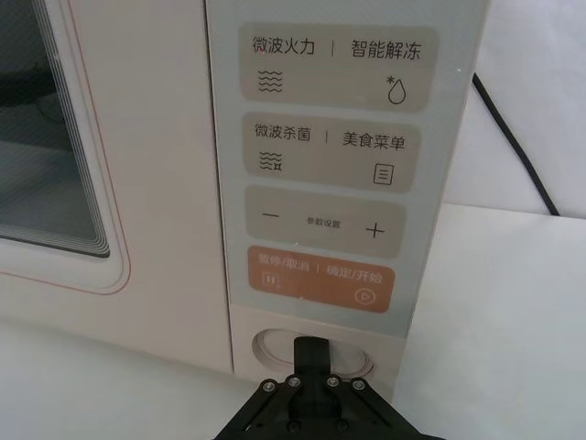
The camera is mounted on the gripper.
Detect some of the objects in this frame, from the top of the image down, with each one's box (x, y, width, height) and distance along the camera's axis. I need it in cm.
- white microwave oven: [0, 0, 487, 385], 13.6 cm
- black cable: [472, 73, 88, 143], 35.1 cm
- black cable: [35, 98, 30, 27], 14.6 cm

